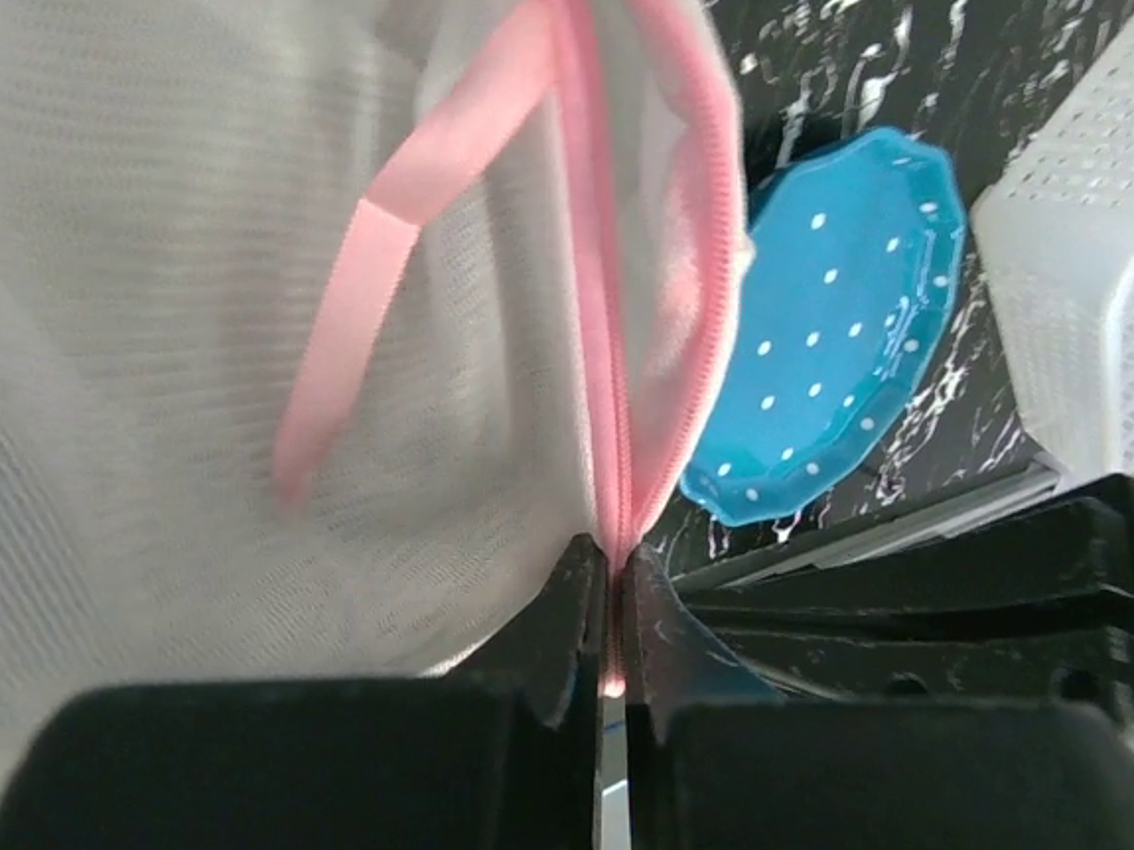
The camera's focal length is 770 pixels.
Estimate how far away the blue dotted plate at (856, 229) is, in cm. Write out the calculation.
Physical size: about 19.7 cm
Opposite edges: (783, 515), (888, 128)
Apparent size = sqrt((888 - 783)^2 + (515 - 128)^2) = 401 px
Distance from the camera = focal length * physical size / apparent size = 770 * 19.7 / 401 = 37.8 cm
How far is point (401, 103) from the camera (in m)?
0.213
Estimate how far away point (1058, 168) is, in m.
0.395
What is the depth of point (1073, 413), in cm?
48.1
